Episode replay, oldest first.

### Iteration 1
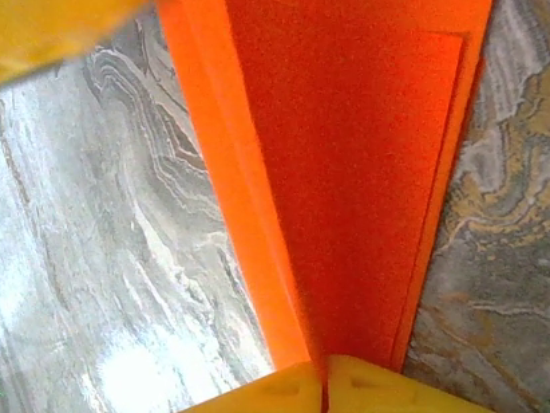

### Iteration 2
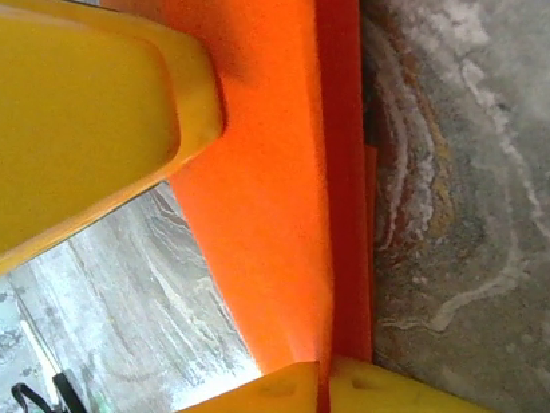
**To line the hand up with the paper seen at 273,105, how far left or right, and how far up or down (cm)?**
left by 0.8, then up by 4.9

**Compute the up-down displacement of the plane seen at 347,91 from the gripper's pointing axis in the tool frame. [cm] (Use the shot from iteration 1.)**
up by 5.0

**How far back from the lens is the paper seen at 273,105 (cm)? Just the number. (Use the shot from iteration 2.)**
8.0

